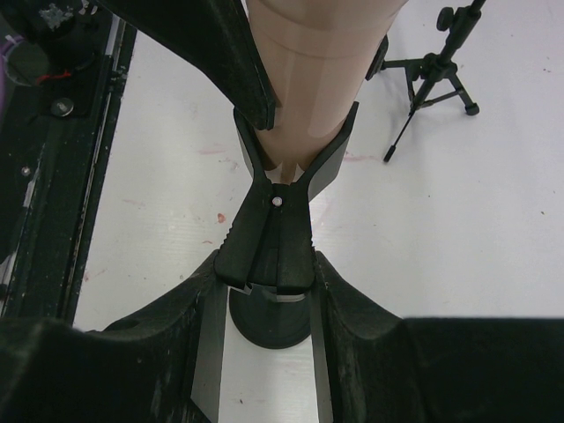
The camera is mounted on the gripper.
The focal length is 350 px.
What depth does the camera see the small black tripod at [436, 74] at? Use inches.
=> Looks like 15.9in.
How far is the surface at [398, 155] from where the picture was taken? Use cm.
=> Estimated at 47.3cm.
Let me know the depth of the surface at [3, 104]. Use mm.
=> It's about 479mm away.
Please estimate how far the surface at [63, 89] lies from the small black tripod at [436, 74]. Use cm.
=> That's roughly 50.0cm.
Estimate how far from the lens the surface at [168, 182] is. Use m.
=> I'd say 0.451m.
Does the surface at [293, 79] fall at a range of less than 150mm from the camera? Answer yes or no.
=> Yes
